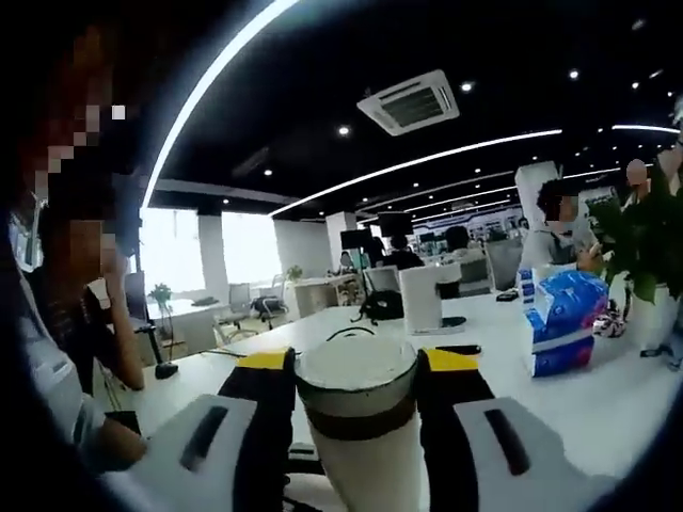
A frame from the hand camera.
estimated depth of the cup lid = 0.08 metres
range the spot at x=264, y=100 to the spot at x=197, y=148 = 1.43 metres
